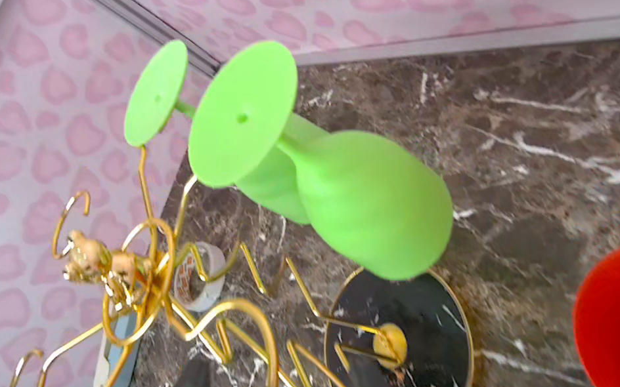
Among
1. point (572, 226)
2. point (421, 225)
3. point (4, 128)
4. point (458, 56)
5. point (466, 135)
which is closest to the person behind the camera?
point (421, 225)

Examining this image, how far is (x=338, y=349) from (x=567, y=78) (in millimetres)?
333

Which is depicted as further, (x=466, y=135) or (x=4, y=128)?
(x=4, y=128)

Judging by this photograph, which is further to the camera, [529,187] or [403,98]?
[403,98]

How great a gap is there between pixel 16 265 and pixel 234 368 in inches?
17.08

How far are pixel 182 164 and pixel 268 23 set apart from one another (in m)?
0.315

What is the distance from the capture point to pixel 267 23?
677mm

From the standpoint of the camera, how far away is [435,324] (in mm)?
423

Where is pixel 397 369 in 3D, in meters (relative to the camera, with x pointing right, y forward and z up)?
(0.077, 0.435, -0.147)

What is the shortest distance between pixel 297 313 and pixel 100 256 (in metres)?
0.352

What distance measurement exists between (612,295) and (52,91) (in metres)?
0.794

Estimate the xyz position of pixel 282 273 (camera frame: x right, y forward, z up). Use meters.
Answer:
(-0.038, 0.586, -0.094)

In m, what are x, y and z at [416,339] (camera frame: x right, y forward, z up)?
(0.094, 0.432, -0.121)

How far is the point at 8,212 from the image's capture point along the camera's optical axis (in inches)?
27.81

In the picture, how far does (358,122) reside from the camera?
22.90 inches

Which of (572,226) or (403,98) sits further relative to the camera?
(403,98)

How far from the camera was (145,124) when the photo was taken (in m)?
0.290

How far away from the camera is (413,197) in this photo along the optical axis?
0.278 meters

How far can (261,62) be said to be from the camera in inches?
8.61

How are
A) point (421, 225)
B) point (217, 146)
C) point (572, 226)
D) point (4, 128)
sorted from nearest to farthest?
1. point (217, 146)
2. point (421, 225)
3. point (572, 226)
4. point (4, 128)

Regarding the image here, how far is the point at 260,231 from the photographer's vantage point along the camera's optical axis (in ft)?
2.088

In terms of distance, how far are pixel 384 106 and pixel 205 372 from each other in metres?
0.503

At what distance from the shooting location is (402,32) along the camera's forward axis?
0.579 meters
